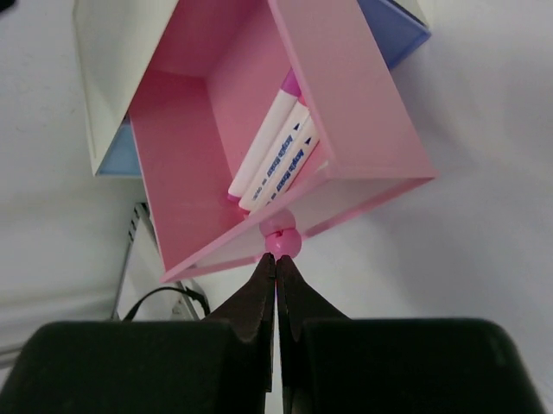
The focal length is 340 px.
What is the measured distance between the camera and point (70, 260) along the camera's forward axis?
0.692 metres

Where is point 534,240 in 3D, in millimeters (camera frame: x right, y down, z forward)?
(141, 16, 188)

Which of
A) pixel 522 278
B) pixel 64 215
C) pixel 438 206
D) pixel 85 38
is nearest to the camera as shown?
pixel 522 278

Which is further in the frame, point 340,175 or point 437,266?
point 437,266

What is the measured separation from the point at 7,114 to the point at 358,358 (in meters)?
0.612

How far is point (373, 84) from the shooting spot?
0.141 metres

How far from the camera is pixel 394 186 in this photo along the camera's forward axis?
0.138 metres

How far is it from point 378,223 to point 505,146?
0.099 metres

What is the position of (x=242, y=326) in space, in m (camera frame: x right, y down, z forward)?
(-0.009, 0.025, 0.073)

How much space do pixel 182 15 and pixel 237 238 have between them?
0.162 meters

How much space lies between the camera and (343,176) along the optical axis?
0.105 metres

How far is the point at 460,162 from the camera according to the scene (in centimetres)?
21.7

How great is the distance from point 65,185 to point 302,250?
1.575 ft

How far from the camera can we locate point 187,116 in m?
0.259

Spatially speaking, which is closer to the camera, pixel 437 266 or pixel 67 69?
pixel 437 266

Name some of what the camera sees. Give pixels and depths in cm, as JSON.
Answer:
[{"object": "pink knob", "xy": [282, 242], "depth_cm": 16.7}, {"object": "pink container", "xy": [346, 103], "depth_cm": 12.1}]

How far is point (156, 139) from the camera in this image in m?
0.236

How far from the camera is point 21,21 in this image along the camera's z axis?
42.0 cm
